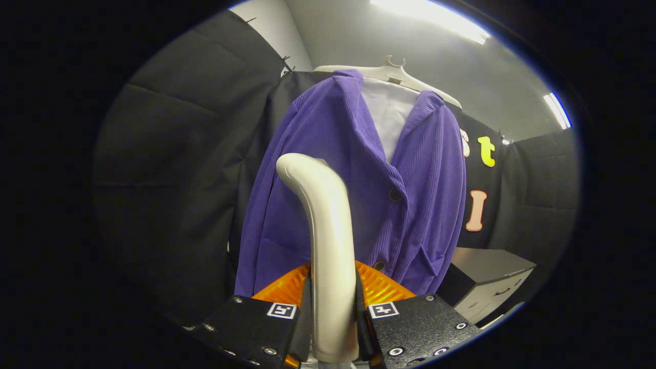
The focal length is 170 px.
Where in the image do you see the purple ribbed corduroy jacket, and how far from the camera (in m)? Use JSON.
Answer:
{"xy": [359, 195], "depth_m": 0.227}

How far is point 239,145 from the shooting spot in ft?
2.156

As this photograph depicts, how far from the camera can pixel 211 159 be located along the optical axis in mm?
554

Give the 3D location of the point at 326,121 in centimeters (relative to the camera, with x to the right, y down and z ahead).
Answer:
(-1.0, -11.9, 23.2)

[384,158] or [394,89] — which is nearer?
[384,158]

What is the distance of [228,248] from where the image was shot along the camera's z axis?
692mm

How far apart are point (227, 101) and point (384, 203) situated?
0.783m

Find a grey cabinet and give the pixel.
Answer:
[487, 277]

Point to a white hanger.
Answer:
[394,72]

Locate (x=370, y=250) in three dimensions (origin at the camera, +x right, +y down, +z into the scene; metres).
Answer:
(0.050, 0.092, 0.211)

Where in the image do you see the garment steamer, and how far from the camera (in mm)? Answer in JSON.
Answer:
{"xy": [328, 230], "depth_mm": 114}

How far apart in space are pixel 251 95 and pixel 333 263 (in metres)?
0.914

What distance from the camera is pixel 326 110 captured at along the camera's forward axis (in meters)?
0.233

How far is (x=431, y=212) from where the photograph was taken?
0.237 m

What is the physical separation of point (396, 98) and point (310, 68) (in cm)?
243.3

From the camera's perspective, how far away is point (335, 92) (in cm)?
22.2

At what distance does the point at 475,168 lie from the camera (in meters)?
0.792

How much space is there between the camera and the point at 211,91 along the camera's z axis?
1.394ft

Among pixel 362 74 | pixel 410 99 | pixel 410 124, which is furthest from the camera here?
pixel 362 74

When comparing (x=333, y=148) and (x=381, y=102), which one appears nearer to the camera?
(x=333, y=148)

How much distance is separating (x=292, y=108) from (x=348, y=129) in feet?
0.425
